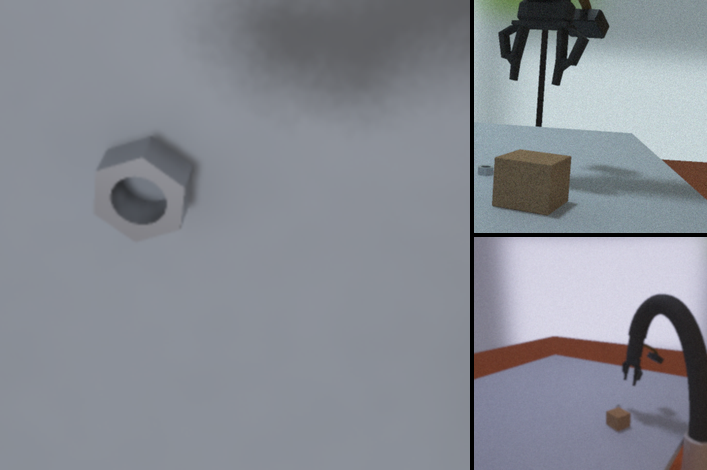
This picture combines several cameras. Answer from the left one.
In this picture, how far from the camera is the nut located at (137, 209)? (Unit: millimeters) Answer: roughly 239 millimeters
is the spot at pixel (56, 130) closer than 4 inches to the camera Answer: no
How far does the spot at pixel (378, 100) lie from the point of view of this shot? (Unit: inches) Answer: roughly 9 inches
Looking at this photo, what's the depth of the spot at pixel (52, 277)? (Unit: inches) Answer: roughly 10 inches
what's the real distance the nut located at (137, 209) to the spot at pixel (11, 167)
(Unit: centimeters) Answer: roughly 3 centimeters
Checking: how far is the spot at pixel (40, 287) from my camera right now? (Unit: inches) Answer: roughly 10 inches
